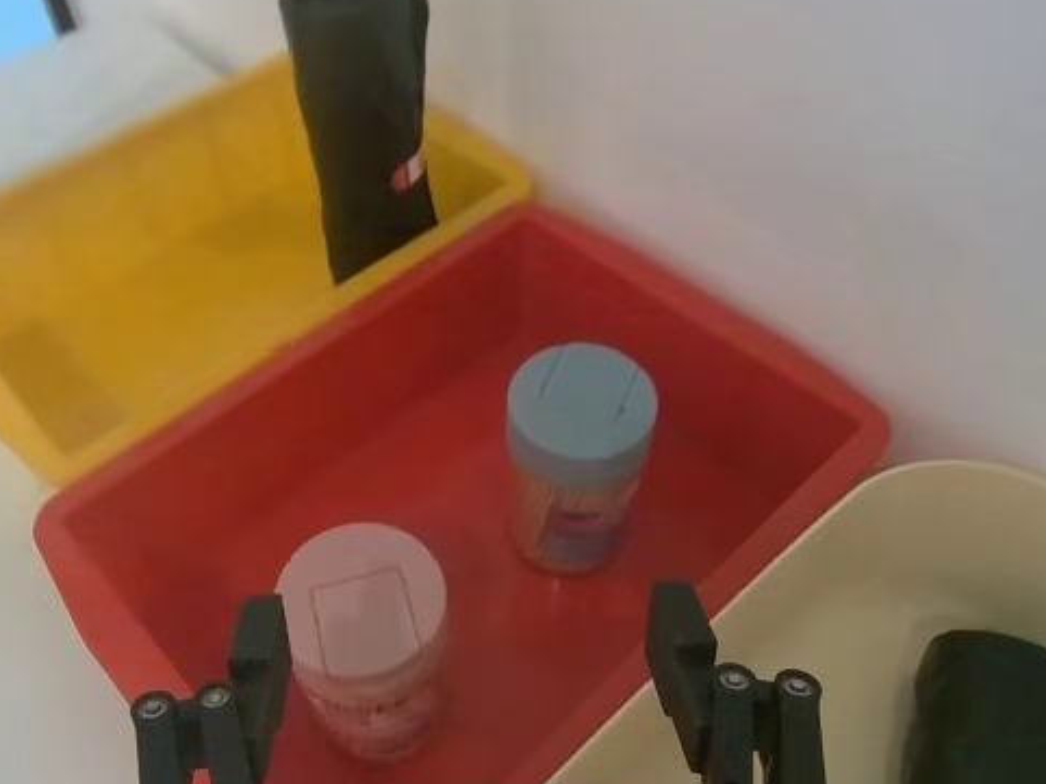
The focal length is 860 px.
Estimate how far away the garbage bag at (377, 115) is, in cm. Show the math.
Real size ≈ 4.5 cm
Edge pixels: (306, 128), (423, 107)
Apparent size = √((423 − 306)² + (128 − 107)²) = 119 px
Distance from the camera = focal length × real size / apparent size = 860 × 4.5 / 119 = 32.5 cm
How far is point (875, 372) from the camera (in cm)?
30.5
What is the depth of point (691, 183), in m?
0.325
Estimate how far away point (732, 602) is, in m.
0.238
